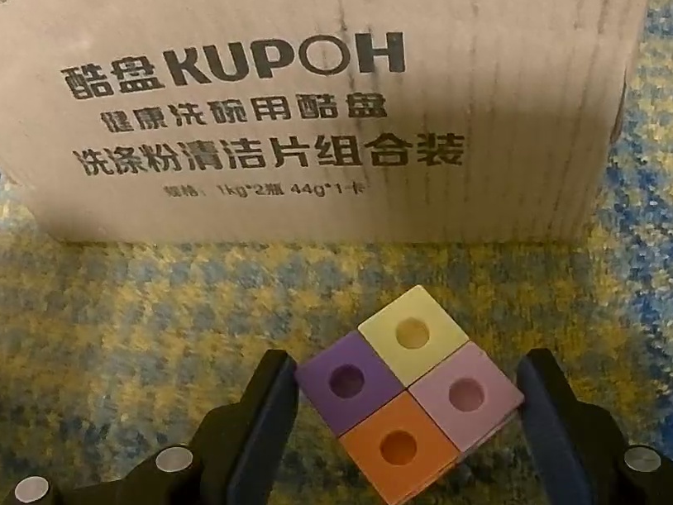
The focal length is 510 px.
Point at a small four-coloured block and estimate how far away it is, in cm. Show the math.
Location: (405, 391)
Edges: (341, 443), (471, 342)
Apparent span = sqrt((471 - 341)^2 + (443 - 342)^2) = 165 px
Actual span: about 3.8 cm
Depth = focal length * actual span / apparent span = 510 * 3.8 / 165 = 11.7 cm
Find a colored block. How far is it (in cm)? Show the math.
Location: (409, 331)
Edges: (381, 357), (443, 310)
Apparent span = sqrt((443 - 381)^2 + (357 - 310)^2) = 78 px
Actual span: about 1.8 cm
Depth = focal length * actual span / apparent span = 510 * 1.8 / 78 = 11.8 cm
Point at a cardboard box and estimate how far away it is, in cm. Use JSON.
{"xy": [359, 14], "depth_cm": 11.1}
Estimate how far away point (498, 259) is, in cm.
18.7
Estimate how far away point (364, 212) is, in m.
0.174
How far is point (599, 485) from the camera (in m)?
0.069
